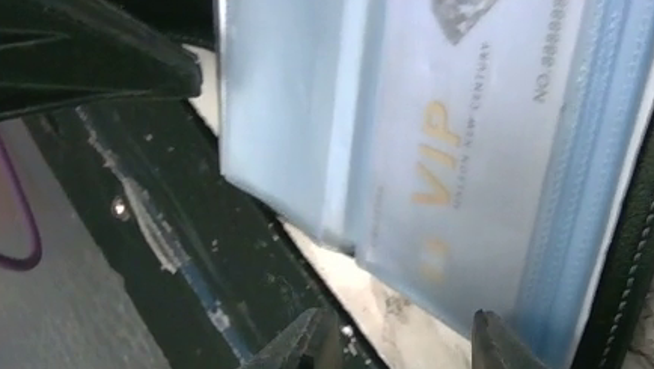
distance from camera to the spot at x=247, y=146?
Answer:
21.5 cm.
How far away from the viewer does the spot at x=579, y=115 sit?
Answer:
12.5 cm.
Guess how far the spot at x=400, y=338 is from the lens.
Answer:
19.3 cm.
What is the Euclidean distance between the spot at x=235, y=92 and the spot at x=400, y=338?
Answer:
9.1 cm.
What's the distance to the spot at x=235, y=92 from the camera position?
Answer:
21.3 cm.
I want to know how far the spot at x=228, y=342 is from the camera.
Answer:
27.5 cm.
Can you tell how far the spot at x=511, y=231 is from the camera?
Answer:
14.1 cm.
